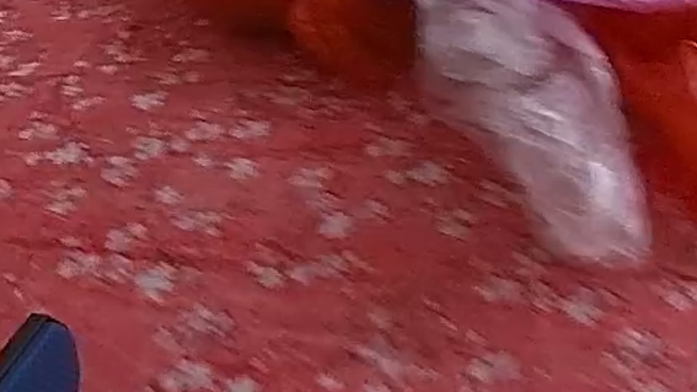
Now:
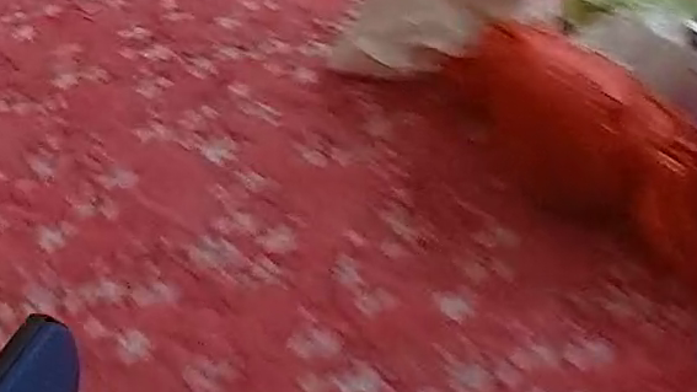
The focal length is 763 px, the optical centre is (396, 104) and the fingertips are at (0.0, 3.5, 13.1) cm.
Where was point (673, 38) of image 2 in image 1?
out of view
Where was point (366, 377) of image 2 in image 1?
[71, 150]
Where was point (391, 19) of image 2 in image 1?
out of view
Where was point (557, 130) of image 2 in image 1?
out of view
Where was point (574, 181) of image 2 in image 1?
[243, 3]
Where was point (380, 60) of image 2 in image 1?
out of view
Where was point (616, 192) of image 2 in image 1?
[278, 9]
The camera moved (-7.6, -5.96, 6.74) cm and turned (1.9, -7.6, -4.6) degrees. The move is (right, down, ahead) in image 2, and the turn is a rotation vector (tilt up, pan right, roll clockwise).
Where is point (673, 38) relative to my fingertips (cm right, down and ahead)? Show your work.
Same point in image 1: out of view, so can't triangulate
Depth by eye ~ 28.6 cm
Right of the camera ~ 10.9 cm
Down from the camera ~ -2.6 cm
Offset = (right, down, depth) - fingertips = (10.9, -2.6, 28.6) - (0.0, 3.5, 13.1) = (10.9, -6.1, 15.5) cm
If I closed now, would that point be between the fingertips? no
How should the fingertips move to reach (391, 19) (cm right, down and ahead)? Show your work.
Same point in image 1: out of view, so can't triangulate
Depth by eye ~ 30.5 cm
Right of the camera = (x - centre x) * depth / focal length = (391 - 396) * 30.5 / 763 = -0.2 cm
Down from the camera = (y - centre y) * depth / focal length = (19 - 104) * 30.5 / 763 = -3.4 cm
Offset = (right, down, depth) - fingertips = (-0.2, -3.4, 30.5) - (0.0, 3.5, 13.1) = (-0.2, -6.9, 17.4) cm
If I closed now, would that point be between the fingertips? no
